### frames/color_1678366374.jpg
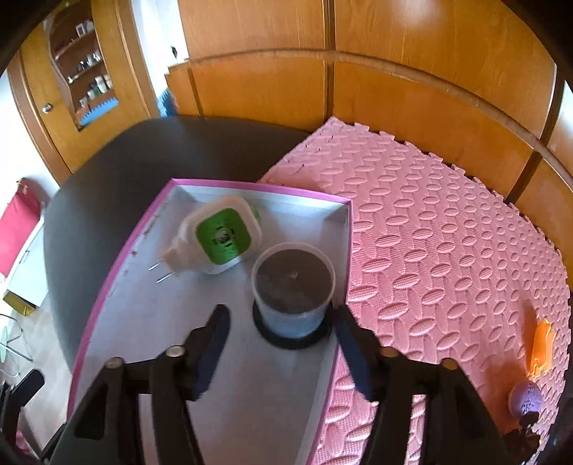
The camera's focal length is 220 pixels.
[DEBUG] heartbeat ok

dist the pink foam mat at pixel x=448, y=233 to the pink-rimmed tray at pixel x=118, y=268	33.3 cm
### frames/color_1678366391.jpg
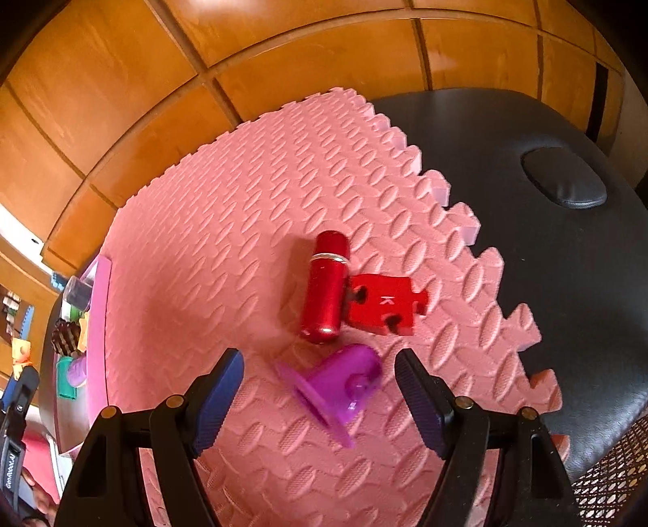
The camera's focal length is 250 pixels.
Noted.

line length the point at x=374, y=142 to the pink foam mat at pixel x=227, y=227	18.0 cm
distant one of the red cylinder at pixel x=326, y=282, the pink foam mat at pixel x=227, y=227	the pink foam mat
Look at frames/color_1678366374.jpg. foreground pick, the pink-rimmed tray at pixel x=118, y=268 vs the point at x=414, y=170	the pink-rimmed tray at pixel x=118, y=268
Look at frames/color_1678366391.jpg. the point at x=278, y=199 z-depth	23.2 cm
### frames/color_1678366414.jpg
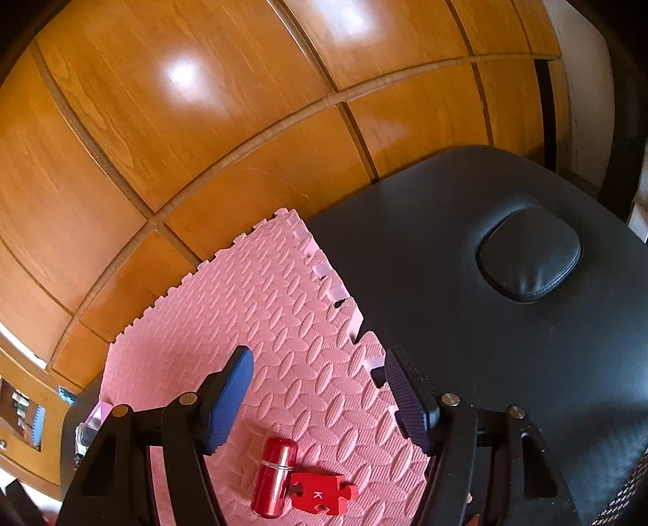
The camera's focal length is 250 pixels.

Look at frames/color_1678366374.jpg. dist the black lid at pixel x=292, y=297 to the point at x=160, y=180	34.1 cm
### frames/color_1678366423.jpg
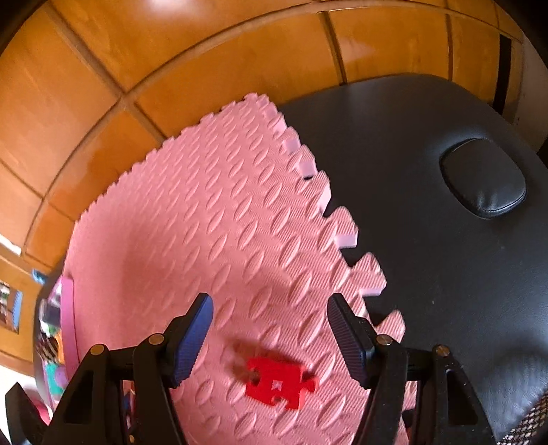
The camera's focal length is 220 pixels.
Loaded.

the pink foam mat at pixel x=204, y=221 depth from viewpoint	21.9 cm
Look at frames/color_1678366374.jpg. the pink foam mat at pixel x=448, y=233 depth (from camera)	19.4 cm
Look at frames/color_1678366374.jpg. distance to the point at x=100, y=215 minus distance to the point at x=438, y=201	8.3 cm
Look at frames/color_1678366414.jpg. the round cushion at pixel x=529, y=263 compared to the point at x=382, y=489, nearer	the point at x=382, y=489
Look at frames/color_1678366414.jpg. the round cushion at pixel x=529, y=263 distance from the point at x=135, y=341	65.2 cm
